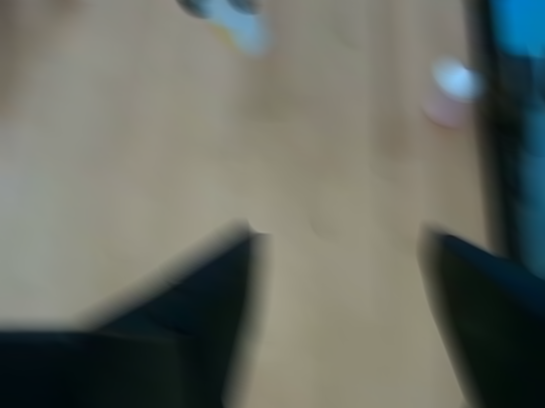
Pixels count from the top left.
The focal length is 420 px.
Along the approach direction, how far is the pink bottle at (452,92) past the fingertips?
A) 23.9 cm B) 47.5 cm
A
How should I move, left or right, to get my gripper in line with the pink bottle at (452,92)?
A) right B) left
A
